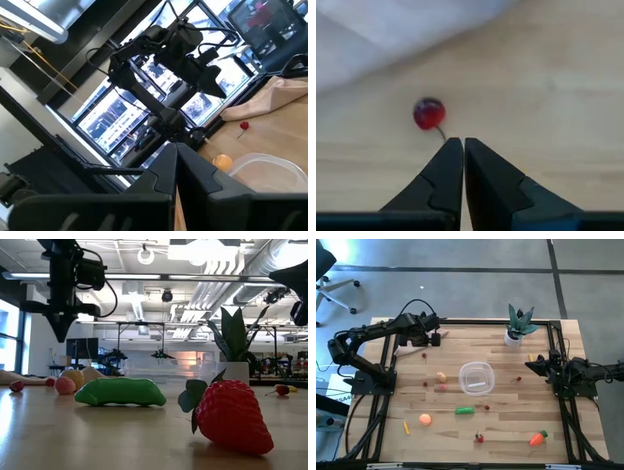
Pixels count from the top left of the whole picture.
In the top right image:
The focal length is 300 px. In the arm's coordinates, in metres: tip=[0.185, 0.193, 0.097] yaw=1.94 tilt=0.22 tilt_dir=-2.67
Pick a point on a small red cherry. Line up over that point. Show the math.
Small red cherry: at (429, 113)
Spot straight below the gripper: (459, 107)
Error right in the image ≈ -0.021 m
Error up in the image ≈ -0.001 m
Image right, in the arm's axes = (cos(yaw), sin(yaw)) = (cos(1.94), sin(1.94)) = (-0.361, 0.933)
Image up, in the arm's axes = (-sin(yaw), cos(yaw)) = (-0.933, -0.361)
Move = error right × image right + error up × image up = -0.021 × (-0.361, 0.933) + (-0.001) × (-0.933, -0.361) = (0.009, -0.019) m
New position = tip + move = (0.185, 0.193) + (0.009, -0.019) = (0.194, 0.174) m
Distance to move = √(0.009² + (-0.019)²) = 0.021 m
Lined up already (within 0.02 m)? 0.021 ≥ 0.02, so no
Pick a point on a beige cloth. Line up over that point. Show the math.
Beige cloth: at (356, 8)
Spot straight below the gripper: (459, 107)
Error right in the image ≈ -0.069 m
Error up in the image ≈ 0.069 m
Image right, in the arm's axes = (cos(yaw), sin(yaw)) = (cos(1.94), sin(1.94)) = (-0.361, 0.933)
Image up, in the arm's axes = (-sin(yaw), cos(yaw)) = (-0.933, -0.361)
Move = error right × image right + error up × image up = -0.069 × (-0.361, 0.933) + 0.069 × (-0.933, -0.361) = (-0.039, -0.089) m
New position = tip + move = (0.185, 0.193) + (-0.039, -0.089) = (0.146, 0.104) m
Distance to move = √((-0.039)² + (-0.089)²) = 0.097 m
Lined up already (within 0.02 m)? 0.097 ≥ 0.02, so no
